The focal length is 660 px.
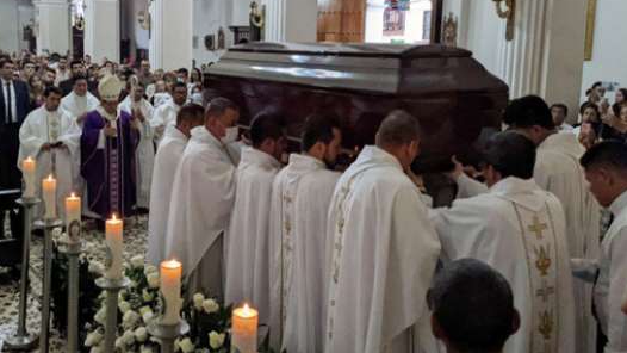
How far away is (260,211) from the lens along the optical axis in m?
3.55

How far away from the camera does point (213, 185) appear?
385 cm

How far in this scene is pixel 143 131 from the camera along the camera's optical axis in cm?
746

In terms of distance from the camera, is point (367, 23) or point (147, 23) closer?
point (147, 23)

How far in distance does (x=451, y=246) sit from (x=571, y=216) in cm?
120

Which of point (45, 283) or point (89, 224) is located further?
point (89, 224)

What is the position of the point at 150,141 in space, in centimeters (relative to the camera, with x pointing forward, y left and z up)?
(758, 191, 41)

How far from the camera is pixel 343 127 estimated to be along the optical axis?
11.2 feet

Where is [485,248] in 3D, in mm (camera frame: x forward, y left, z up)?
(2556, -649, -271)

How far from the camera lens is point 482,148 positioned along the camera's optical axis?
2931 millimetres

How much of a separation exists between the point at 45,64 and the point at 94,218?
19.6ft

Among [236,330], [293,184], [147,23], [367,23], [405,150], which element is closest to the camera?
[236,330]

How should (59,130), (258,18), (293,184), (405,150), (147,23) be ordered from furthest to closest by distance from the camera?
(147,23)
(258,18)
(59,130)
(293,184)
(405,150)

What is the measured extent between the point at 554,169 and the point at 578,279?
657mm

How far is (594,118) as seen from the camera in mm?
6728

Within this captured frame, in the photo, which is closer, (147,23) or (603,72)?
(603,72)

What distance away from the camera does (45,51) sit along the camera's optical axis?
19918 millimetres

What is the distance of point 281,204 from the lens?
3345 millimetres

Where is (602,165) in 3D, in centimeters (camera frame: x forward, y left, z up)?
(257, -109, 5)

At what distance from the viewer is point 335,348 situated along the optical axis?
9.32ft

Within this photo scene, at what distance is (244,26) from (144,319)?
1527cm

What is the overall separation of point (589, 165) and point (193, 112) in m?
2.59

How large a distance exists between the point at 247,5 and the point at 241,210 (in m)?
14.9
